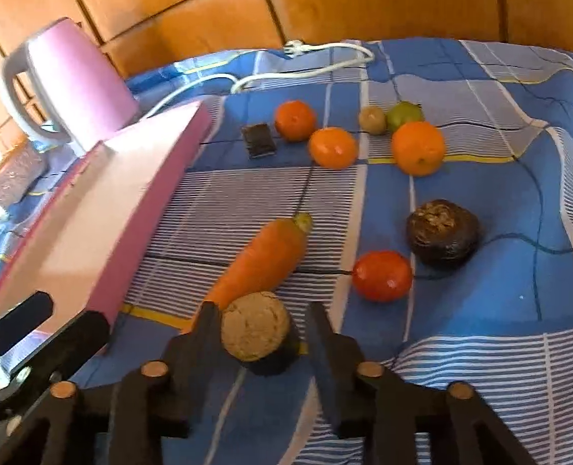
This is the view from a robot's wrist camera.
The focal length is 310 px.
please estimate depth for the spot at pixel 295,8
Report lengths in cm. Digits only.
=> 41.5
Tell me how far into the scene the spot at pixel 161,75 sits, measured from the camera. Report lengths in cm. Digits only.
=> 52.0
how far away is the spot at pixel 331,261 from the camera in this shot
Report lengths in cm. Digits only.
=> 18.2
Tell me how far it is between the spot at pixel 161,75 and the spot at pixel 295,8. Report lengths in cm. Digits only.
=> 28.8
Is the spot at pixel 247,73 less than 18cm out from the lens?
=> no
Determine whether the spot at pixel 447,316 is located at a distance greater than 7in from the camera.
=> no
